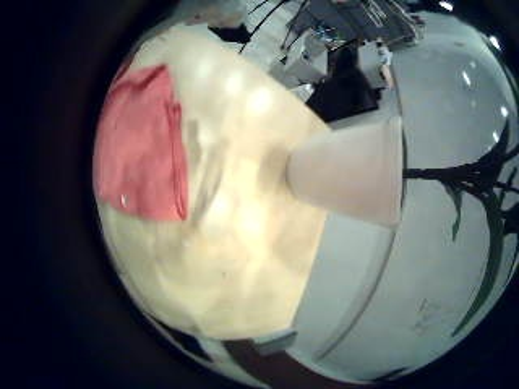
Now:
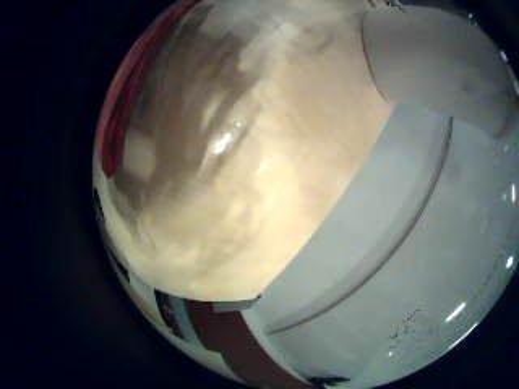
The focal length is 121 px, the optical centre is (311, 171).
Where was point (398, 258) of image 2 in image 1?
[390, 268]
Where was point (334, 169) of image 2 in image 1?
[303, 252]
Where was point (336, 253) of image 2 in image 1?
[343, 279]
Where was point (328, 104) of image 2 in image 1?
[287, 236]
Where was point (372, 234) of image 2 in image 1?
[364, 256]
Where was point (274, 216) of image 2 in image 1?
[283, 280]
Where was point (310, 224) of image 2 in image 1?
[303, 276]
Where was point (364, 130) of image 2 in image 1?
[312, 227]
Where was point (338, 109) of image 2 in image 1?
[292, 234]
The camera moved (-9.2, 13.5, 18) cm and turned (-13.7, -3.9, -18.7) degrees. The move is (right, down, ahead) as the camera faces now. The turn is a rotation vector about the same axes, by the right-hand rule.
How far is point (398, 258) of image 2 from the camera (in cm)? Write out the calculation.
Match in image 1: (390, 268)
Lens distortion: too large to triangulate
Estimated depth ≈ 38.6 cm
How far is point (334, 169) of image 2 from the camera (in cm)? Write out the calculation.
Match in image 1: (303, 252)
Lens distortion: too large to triangulate
Estimated depth ≈ 16.4 cm
